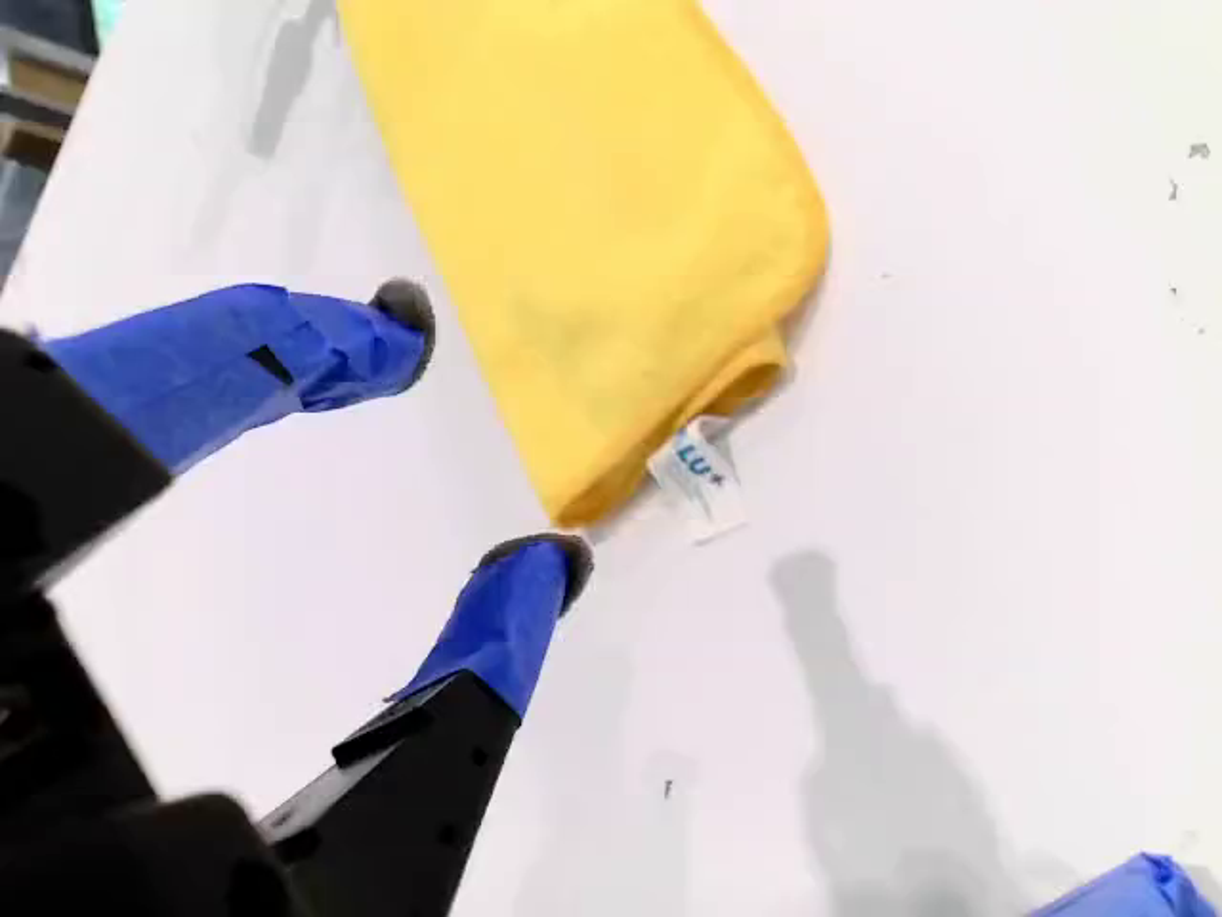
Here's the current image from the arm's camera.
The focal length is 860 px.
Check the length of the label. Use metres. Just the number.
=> 0.030
